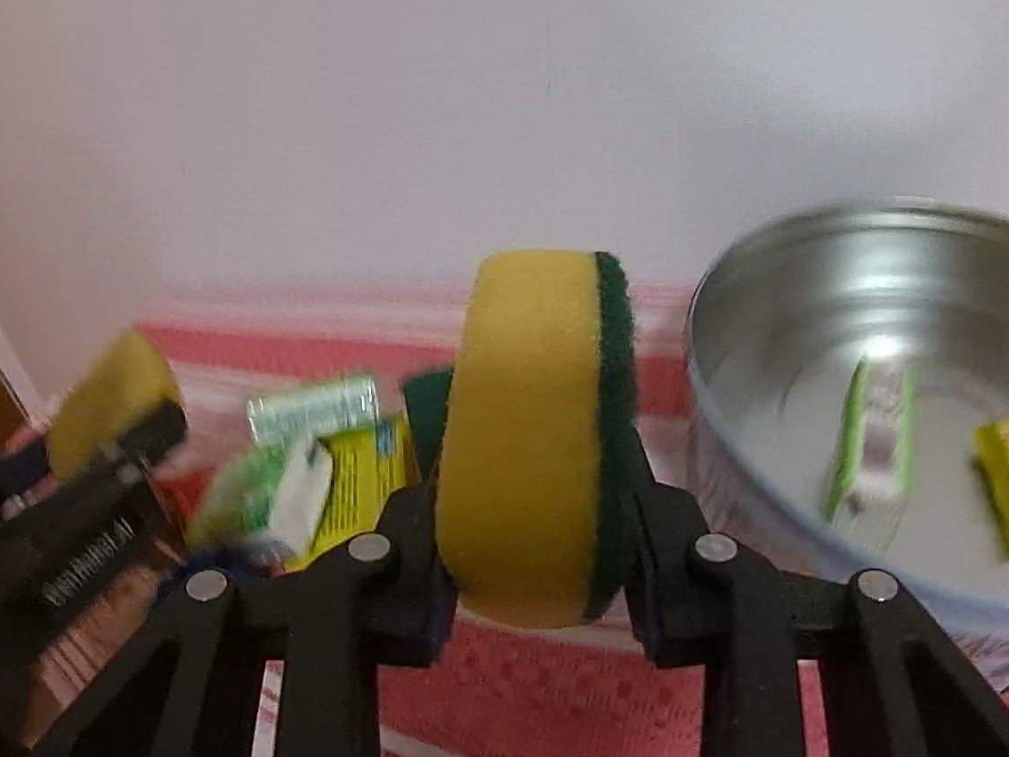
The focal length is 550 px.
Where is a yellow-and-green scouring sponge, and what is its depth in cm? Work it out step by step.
Position in the image: (537, 466)
Edges: (441, 439), (636, 439)
Size in the image = 636 - 441 = 195 px
Physical size ~ 2.9 cm
Depth = focal length * physical size / size in the image = 550 * 2.9 / 195 = 8.2 cm
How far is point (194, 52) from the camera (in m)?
0.409
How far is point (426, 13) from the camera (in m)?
0.343
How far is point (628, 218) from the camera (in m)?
0.389
